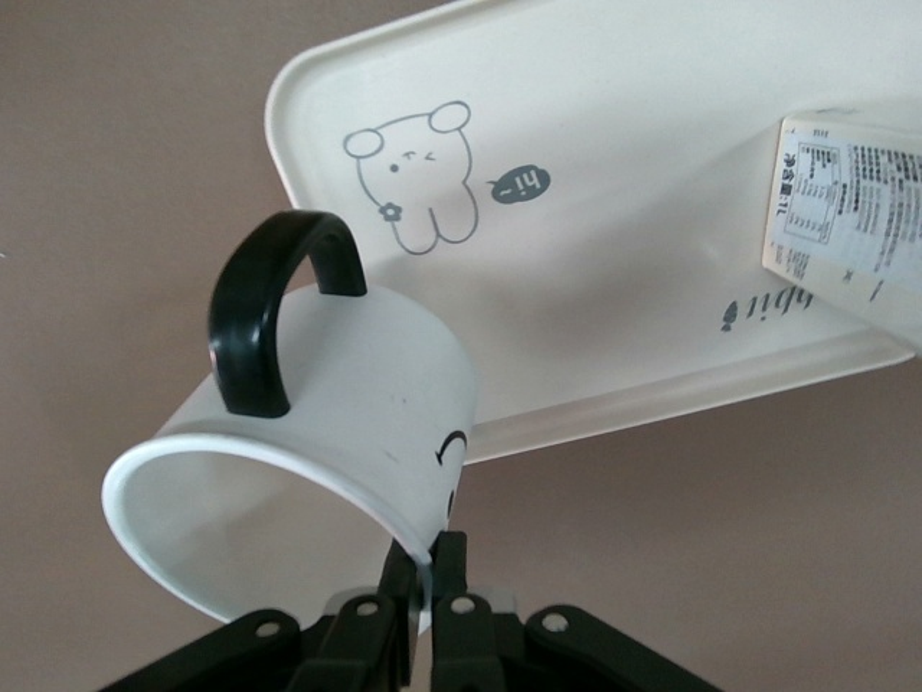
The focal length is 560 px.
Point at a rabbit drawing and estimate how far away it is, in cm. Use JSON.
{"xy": [415, 180], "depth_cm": 26.3}
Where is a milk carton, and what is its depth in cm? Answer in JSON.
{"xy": [853, 224], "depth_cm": 22.1}
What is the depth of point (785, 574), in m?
0.375
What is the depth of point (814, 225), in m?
0.240
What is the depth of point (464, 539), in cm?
15.4
